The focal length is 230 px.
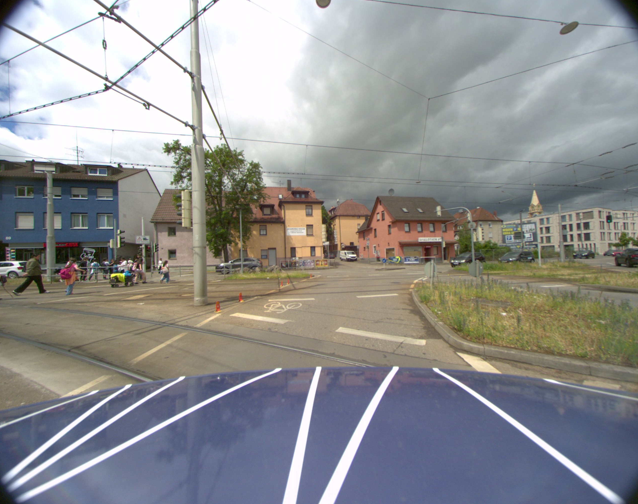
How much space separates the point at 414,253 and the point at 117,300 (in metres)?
33.1

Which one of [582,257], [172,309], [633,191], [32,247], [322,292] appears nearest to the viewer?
[172,309]

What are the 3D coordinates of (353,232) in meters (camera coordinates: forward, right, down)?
(58.15, 8.75, -5.02)

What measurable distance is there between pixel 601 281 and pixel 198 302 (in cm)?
1746

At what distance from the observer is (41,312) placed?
6.89 metres

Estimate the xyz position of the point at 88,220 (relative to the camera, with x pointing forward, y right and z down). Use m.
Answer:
(24.31, -24.49, -3.31)

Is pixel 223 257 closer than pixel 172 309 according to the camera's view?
No

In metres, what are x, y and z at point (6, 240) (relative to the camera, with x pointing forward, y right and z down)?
(22.49, -30.69, -1.10)

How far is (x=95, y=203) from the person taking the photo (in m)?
24.3

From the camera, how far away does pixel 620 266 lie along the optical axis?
68.0 ft

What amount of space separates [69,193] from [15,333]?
92.0 ft

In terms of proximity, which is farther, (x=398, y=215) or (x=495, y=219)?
(x=495, y=219)

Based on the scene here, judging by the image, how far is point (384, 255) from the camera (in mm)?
36730

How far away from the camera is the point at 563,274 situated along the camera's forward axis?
51.5 ft

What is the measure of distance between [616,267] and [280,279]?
3070 centimetres

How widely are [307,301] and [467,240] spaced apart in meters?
41.9

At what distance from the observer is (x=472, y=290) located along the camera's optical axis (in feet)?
23.4

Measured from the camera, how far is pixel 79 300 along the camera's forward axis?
28.9ft

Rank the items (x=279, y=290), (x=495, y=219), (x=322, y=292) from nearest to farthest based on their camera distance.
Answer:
(x=322, y=292)
(x=279, y=290)
(x=495, y=219)

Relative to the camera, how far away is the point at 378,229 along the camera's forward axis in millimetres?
38525

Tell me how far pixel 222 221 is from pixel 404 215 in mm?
25015

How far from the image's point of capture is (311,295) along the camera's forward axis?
9.09 meters

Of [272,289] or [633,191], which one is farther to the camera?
[633,191]
